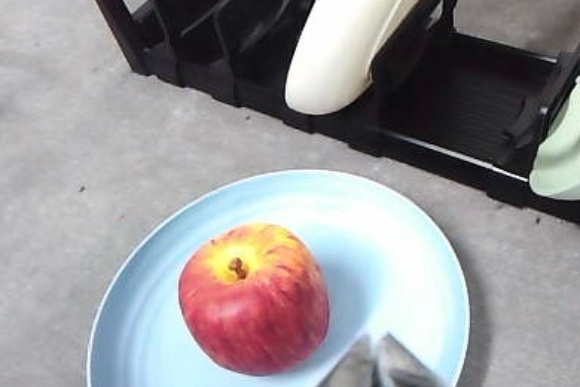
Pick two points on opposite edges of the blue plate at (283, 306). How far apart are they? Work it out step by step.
Physical span ~ 20.0 cm
Edge pixels: (87, 383), (446, 243)
Span in the image = sqrt((446 - 87)**2 + (383 - 243)**2) = 385 px
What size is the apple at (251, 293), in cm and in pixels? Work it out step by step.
Physical span ~ 7.1 cm
Edge pixels: (222, 235), (287, 366)
Span in the image = sqrt((287 - 222)**2 + (366 - 235)**2) = 146 px
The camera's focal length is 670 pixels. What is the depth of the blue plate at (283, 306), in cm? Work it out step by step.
Distance from the camera = focal length * physical span / span in the image = 670 * 20.0 / 385 = 34.8 cm
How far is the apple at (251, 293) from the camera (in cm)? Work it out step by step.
Distance from the camera = focal length * physical span / span in the image = 670 * 7.1 / 146 = 32.6 cm
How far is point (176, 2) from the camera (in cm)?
47.0
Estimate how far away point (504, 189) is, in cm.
40.1
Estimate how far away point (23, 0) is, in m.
0.594
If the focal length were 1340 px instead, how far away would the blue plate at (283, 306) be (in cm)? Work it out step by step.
Distance from the camera = focal length * physical span / span in the image = 1340 * 20.0 / 385 = 69.6 cm
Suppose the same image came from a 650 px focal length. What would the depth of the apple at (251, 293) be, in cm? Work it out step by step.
Distance from the camera = focal length * physical span / span in the image = 650 * 7.1 / 146 = 31.6 cm
